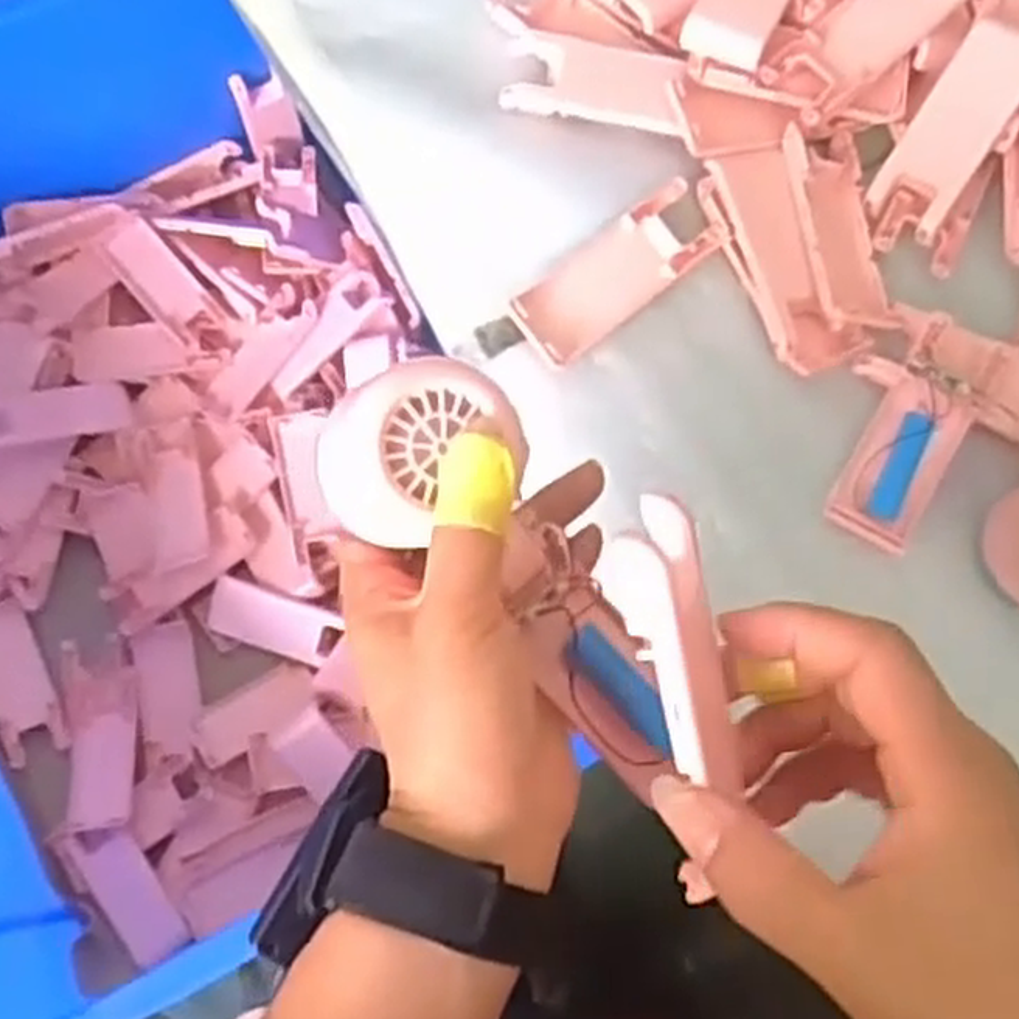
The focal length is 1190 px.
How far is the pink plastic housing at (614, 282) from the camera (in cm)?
55.2
